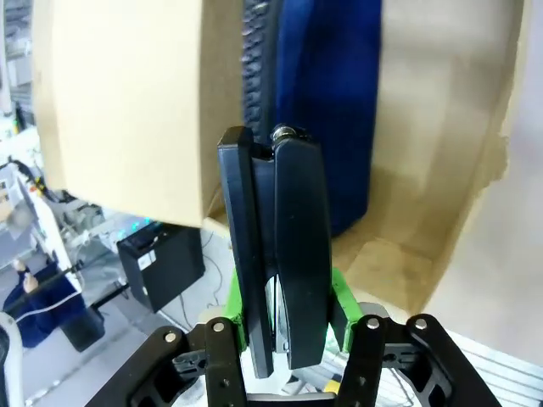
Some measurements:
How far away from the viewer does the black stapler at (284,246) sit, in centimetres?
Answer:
10.7 cm.
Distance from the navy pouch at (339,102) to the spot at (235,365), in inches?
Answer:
6.4 in.
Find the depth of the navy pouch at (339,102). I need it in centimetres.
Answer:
18.6 cm.
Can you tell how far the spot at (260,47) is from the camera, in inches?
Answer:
5.7 in.
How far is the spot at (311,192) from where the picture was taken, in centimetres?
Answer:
10.1 cm.
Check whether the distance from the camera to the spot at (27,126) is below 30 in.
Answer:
Nope.
